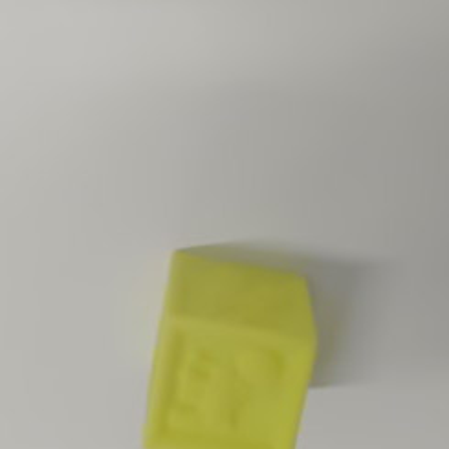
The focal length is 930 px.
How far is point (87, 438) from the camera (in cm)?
39.3
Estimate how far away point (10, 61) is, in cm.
35.3
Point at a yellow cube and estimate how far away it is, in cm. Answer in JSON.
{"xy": [237, 336], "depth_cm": 32.3}
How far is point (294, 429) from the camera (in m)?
0.337
